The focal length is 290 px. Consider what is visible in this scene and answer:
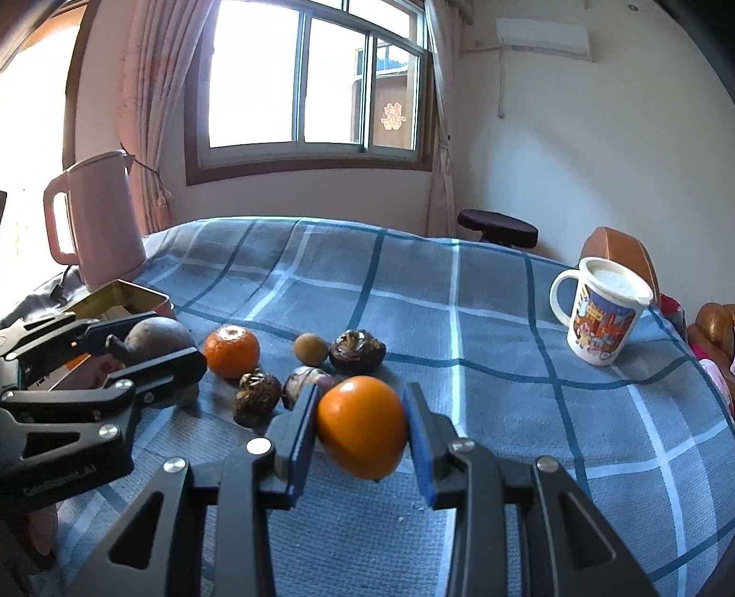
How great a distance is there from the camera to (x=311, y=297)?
325mm

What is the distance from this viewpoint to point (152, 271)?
0.370 meters

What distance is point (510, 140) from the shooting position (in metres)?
1.931

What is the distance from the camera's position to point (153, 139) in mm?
709

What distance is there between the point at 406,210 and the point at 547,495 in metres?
2.275

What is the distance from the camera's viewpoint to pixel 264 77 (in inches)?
42.60

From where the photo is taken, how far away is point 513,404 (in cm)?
20.0

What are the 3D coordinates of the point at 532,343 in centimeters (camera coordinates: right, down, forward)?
(18.2, 4.6, 27.9)

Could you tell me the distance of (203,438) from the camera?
0.155 meters

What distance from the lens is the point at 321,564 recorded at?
9.5 centimetres

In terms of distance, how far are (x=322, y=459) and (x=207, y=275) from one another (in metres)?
0.326

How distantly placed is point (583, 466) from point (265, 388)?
23.5 cm

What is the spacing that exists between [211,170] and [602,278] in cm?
132.9

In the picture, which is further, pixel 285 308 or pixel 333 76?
pixel 333 76

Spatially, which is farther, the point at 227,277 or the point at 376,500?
the point at 227,277

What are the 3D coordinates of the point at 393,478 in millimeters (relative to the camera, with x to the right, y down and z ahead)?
(16, 106, 146)

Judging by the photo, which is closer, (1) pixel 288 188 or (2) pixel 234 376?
(2) pixel 234 376

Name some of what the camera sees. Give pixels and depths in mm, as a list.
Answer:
- mug (601, 318): 222 mm
- dark split-open fruit (357, 352): 220 mm
- tangerine (231, 351): 199 mm
- small brown round fruit (310, 350): 227 mm
- smooth orange fruit (361, 427): 91 mm
